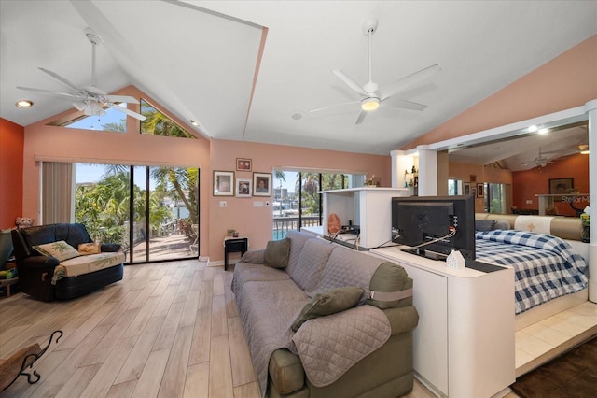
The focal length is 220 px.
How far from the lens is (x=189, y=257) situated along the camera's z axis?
469cm

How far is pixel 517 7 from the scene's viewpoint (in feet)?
7.80

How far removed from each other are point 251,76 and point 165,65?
1.02 meters

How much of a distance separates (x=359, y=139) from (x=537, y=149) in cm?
277

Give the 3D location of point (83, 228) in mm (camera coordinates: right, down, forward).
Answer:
(-3579, 489, 3611)

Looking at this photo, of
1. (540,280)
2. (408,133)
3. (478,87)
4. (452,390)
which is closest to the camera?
(452,390)

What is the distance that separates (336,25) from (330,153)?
306 centimetres

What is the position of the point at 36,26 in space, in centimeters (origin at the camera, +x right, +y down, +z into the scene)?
(-280, -184, 232)

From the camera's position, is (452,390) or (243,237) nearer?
(452,390)

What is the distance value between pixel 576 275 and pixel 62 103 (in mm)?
7326

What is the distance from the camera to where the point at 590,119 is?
8.14ft

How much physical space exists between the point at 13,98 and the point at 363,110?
4.69m

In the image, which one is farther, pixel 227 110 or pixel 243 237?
pixel 243 237

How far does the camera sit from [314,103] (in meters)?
3.46

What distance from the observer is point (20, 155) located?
3545 mm

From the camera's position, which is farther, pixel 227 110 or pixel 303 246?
pixel 227 110

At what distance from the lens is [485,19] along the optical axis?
8.02 ft

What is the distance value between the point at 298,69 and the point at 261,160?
2.17 metres

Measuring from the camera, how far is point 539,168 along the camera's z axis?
3219mm

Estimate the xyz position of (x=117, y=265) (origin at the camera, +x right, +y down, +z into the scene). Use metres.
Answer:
(-2.74, 1.01, 3.28)

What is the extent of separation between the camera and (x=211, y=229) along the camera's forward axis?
14.1ft

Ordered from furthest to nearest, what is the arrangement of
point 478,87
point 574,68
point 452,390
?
point 478,87 → point 574,68 → point 452,390

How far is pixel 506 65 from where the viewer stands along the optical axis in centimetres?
320
